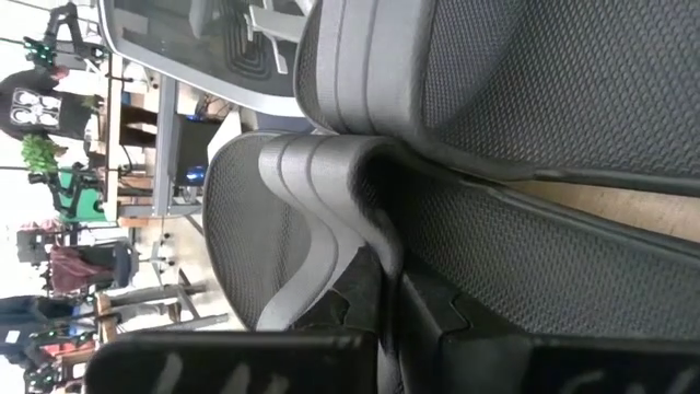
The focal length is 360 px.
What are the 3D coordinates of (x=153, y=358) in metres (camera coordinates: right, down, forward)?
(-0.019, 0.015, 0.034)

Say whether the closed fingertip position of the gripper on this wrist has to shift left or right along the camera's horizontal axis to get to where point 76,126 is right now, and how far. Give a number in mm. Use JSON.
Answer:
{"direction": "left", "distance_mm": 1897}

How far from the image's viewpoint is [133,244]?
3.54 metres

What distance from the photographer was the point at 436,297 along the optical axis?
2.79 inches

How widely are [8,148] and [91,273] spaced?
1259 mm

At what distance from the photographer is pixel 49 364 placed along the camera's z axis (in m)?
2.60

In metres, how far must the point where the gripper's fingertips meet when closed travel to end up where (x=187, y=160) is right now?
2.56

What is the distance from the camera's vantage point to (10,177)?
8.246 ft

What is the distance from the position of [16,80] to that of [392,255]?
3216mm

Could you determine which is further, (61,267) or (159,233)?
(159,233)

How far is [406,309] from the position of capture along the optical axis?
0.263 ft

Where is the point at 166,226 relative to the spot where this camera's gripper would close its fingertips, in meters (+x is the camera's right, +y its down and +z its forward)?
(-1.931, 0.239, 3.526)

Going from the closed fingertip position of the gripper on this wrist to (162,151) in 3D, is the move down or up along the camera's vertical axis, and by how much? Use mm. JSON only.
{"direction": "up", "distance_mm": 341}

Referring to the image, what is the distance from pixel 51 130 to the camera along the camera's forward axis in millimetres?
2360

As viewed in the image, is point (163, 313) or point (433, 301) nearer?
point (433, 301)

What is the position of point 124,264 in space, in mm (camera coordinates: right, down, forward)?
(-2182, 603, 3348)

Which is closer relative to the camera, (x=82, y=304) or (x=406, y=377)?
(x=406, y=377)

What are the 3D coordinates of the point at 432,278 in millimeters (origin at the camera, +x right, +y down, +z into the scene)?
(18, 17, 80)

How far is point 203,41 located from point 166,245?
3.22 meters

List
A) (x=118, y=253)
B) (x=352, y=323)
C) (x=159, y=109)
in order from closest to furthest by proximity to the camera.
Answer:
(x=352, y=323), (x=159, y=109), (x=118, y=253)

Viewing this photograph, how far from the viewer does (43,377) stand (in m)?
2.56

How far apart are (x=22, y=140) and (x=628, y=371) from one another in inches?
122.75

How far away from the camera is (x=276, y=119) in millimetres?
1153

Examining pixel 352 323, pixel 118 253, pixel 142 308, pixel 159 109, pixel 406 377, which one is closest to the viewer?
pixel 352 323

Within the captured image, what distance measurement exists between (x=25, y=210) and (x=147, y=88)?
1356 millimetres

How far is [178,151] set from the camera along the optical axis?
7.705 feet

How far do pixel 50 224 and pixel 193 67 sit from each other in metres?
2.71
